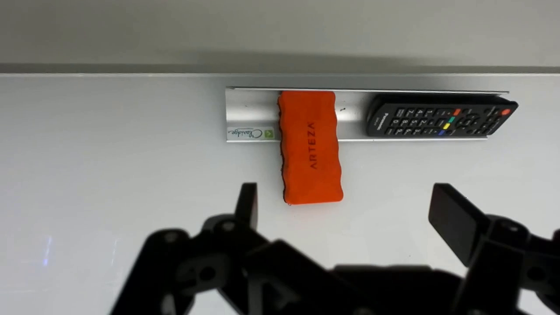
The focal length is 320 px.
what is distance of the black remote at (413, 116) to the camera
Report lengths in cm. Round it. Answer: roughly 34 cm
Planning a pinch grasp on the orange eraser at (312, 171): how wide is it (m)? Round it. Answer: roughly 0.06 m
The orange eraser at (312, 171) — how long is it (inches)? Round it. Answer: roughly 4 in
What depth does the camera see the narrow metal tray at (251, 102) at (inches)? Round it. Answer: roughly 13 in
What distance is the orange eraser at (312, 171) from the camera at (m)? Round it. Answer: roughly 0.30 m
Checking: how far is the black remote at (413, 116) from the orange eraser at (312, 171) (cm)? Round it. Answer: roughly 13 cm
